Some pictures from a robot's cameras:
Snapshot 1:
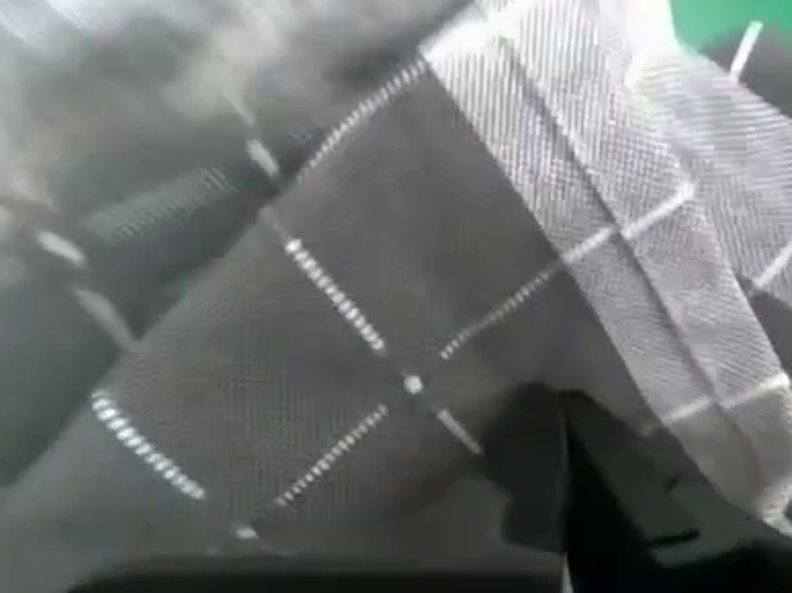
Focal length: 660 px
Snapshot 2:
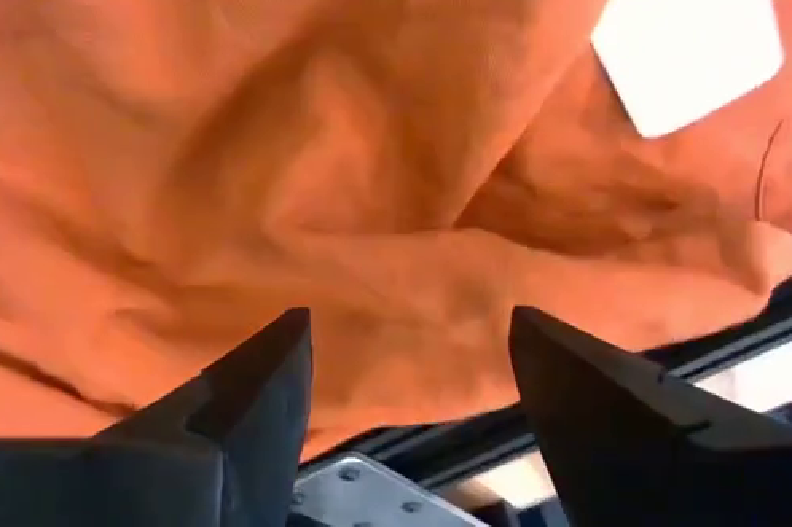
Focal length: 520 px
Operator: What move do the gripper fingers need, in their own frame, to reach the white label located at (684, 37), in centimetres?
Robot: 7.8 to the right, 5.9 up and 5.9 forward
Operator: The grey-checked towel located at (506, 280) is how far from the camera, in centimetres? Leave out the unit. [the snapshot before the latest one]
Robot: 9.2
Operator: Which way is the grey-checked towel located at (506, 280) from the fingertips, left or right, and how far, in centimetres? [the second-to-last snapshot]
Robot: 0.9 to the left
